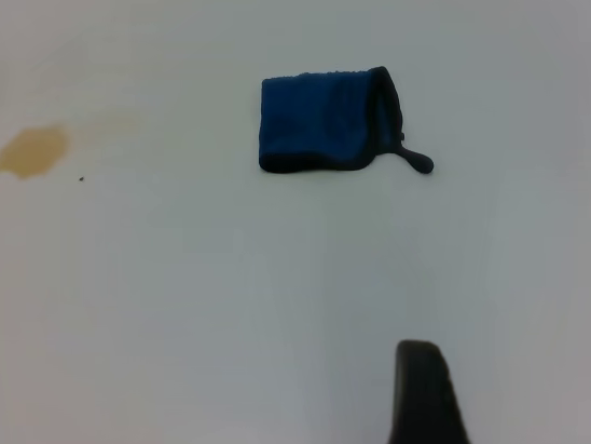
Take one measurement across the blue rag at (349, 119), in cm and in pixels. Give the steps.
Physical span ≈ 12.4 cm
Opposite edges: (261, 119), (401, 120)
Span in the image = √((401 - 261)² + (120 - 119)²) = 140 px
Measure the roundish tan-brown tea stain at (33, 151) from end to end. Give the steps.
Physical span ≈ 6.0 cm
Opposite edges: (13, 172), (60, 125)
Span in the image = √((60 - 13)² + (172 - 125)²) = 66 px
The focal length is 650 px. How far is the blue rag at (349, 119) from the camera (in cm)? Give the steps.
Depth = focal length × physical span / span in the image = 650 × 12.4 / 140 = 57.6 cm
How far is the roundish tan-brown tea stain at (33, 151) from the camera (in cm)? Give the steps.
Depth = focal length × physical span / span in the image = 650 × 6.0 / 66 = 59.1 cm
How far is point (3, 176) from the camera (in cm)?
58.4
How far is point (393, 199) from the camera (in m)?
0.544
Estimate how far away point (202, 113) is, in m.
0.610
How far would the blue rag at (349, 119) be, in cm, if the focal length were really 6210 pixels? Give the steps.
Depth = focal length × physical span / span in the image = 6210 × 12.4 / 140 = 550.0 cm
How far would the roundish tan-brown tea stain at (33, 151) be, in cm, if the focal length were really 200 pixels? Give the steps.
Depth = focal length × physical span / span in the image = 200 × 6.0 / 66 = 18.2 cm
